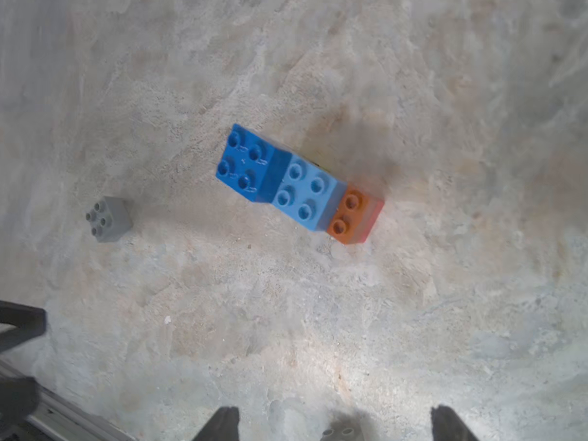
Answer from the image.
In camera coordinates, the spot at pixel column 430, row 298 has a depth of 21.4 centimetres.
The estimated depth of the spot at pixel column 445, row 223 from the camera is 21.1 centimetres.
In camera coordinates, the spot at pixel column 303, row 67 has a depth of 26.8 centimetres.
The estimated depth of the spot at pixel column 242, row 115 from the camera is 29.7 centimetres.
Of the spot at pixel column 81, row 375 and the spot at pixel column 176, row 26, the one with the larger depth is the spot at pixel column 81, row 375.
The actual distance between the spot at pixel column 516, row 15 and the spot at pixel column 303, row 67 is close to 15.1 centimetres.
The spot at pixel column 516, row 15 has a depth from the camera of 19.3 centimetres.
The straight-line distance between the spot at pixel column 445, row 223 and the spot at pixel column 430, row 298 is 4.9 centimetres.
